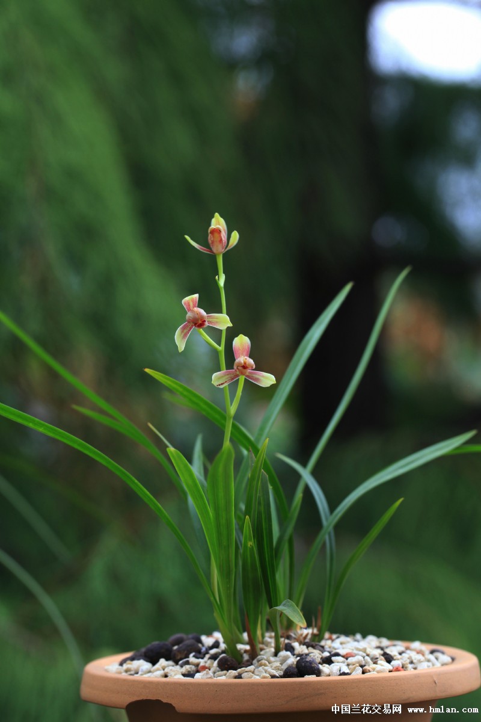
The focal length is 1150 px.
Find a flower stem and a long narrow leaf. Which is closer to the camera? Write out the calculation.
Flower stem: at (223, 337), depth ≈ 72.3 cm
Long narrow leaf: at (358, 372), depth ≈ 89.5 cm
Comparison: 72.3 < 89.5
Answer: flower stem
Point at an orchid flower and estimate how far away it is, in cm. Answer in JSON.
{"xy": [242, 367], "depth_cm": 71.4}
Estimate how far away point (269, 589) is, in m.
0.786
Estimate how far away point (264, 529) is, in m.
0.770
